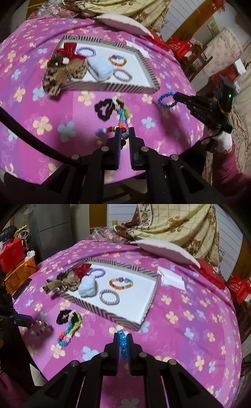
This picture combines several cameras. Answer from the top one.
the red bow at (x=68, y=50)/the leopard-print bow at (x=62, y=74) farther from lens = The red bow.
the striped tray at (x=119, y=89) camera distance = 24.5 centimeters.
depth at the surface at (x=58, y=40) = 24.8 centimeters.
